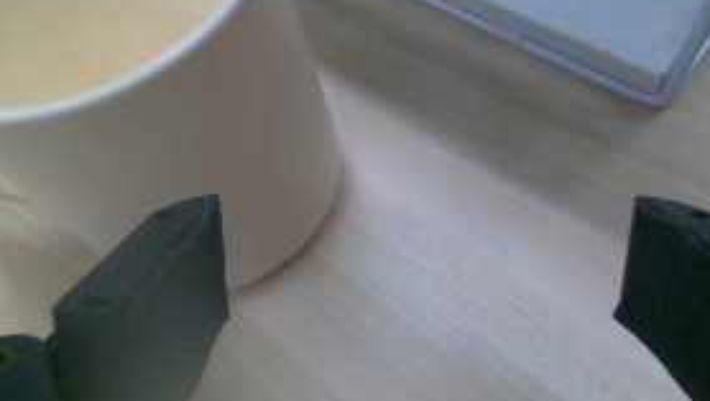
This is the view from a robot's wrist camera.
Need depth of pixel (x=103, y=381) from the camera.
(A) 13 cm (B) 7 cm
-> B
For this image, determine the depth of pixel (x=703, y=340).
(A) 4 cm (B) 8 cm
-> B
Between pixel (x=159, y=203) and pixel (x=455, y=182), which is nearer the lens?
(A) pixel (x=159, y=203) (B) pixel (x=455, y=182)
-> A
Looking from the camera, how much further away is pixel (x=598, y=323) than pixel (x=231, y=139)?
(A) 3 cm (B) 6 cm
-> A
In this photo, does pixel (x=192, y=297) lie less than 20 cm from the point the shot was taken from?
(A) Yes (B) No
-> A
